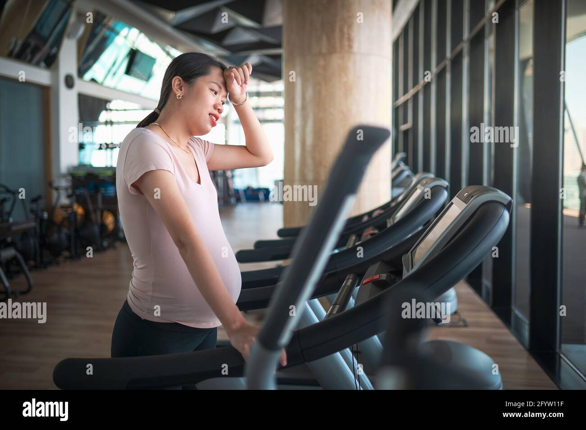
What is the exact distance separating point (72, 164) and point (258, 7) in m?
4.28

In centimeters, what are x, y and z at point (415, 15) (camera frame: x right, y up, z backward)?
(194, 318, -800)

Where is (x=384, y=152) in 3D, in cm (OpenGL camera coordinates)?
(79, 54, -434)

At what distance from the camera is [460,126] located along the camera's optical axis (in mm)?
5004

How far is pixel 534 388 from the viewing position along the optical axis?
8.46 ft

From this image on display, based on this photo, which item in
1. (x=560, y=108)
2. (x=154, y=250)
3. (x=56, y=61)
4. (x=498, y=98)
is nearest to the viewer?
(x=154, y=250)

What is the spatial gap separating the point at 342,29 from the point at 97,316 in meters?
3.01

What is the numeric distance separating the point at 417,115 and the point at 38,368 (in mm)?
6537

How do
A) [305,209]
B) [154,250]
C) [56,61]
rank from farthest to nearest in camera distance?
[56,61] > [305,209] > [154,250]

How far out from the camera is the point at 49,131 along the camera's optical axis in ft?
27.6

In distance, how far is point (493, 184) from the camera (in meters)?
3.94

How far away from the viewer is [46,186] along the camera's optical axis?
27.8 feet

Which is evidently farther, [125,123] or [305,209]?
[125,123]

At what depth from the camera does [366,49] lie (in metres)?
4.09

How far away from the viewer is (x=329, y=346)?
88 centimetres

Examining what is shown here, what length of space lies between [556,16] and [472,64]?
1.73 metres

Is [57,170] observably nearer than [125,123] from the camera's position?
Yes

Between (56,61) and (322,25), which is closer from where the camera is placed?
(322,25)

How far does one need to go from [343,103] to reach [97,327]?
8.43 feet

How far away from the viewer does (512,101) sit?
3.69m

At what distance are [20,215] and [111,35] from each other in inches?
148

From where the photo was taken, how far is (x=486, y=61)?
168 inches

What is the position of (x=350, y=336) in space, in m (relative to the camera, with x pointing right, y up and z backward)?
(0.10, -0.21, -0.88)
